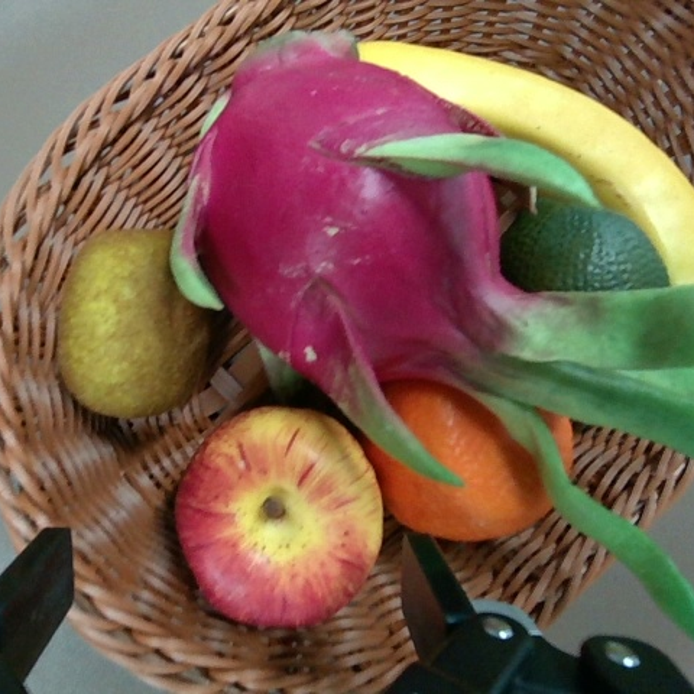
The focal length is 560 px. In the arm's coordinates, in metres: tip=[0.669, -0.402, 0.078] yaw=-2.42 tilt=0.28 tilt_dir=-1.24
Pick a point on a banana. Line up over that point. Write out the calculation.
Banana: at (636, 181)
Spot straight below the gripper: (237, 562)
Gap right in the image ≈ 0.165 m
Gap up in the image ≈ 0.138 m
Image right, in the arm's axes = (cos(yaw), sin(yaw)) = (cos(-2.42), sin(-2.42)) = (-0.751, -0.661)
Image up, in the arm's axes = (-sin(yaw), cos(yaw)) = (0.661, -0.751)
Move = gap right × image right + gap up × image up = 0.165 × (-0.751, -0.661) + 0.138 × (0.661, -0.751) = (-0.033, -0.213) m
Goal = tip + move = (0.669, -0.402) + (-0.033, -0.213) = (0.636, -0.615) m
Distance to move = √((-0.033)² + (-0.213)²) = 0.216 m
Lined up before the move (within 0.02 m)? 0.216 ≥ 0.02, so no
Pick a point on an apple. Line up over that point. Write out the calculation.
Apple: at (279, 516)
Spot straight below the gripper: (237, 562)
Gap right in the image ≈ 0.013 m
Gap up in the image ≈ 0.014 m
Image right, in the arm's axes = (cos(yaw), sin(yaw)) = (cos(-2.42), sin(-2.42)) = (-0.751, -0.661)
Image up, in the arm's axes = (-sin(yaw), cos(yaw)) = (0.661, -0.751)
Move = gap right × image right + gap up × image up = 0.013 × (-0.751, -0.661) + 0.014 × (0.661, -0.751) = (-0.001, -0.019) m
Goal = tip + move = (0.669, -0.402) + (-0.001, -0.019) = (0.668, -0.421) m
Distance to move = √((-0.001)² + (-0.019)²) = 0.019 m
Lined up before the move (within 0.02 m)? 0.019 < 0.02, so yes
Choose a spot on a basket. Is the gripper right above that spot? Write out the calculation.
Basket: at (84, 470)
Spot straight below the gripper: (237, 562)
Gap right in the image ≈ -0.053 m
Gap up in the image ≈ 0.028 m
Image right, in the arm's axes = (cos(yaw), sin(yaw)) = (cos(-2.42), sin(-2.42)) = (-0.751, -0.661)
Image up, in the arm's axes = (-sin(yaw), cos(yaw)) = (0.661, -0.751)
Move = gap right × image right + gap up × image up = -0.053 × (-0.751, -0.661) + 0.028 × (0.661, -0.751) = (0.058, 0.014) m
Goal = tip + move = (0.669, -0.402) + (0.058, 0.014) = (0.727, -0.388) m
Distance to move = √(0.058² + 0.014²) = 0.060 m
Lined up (within 0.02 m)? 0.060 ≥ 0.02, so no
